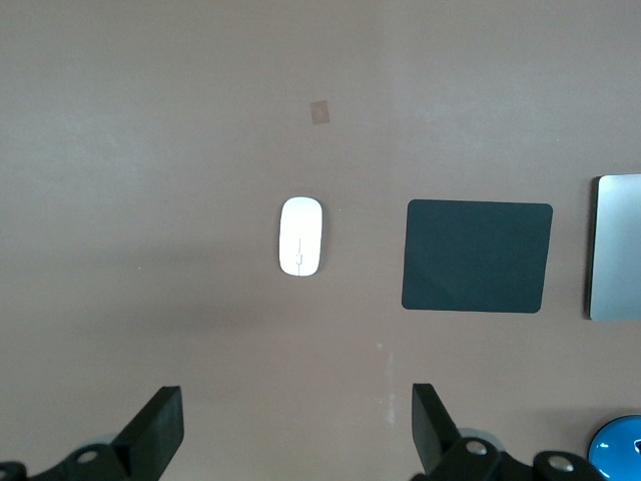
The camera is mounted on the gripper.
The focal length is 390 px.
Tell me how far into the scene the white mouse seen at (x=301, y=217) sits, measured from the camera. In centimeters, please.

about 54.1 cm

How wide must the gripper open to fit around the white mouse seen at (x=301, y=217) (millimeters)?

about 58 mm

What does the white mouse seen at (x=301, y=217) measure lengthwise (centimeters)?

about 11.0 cm

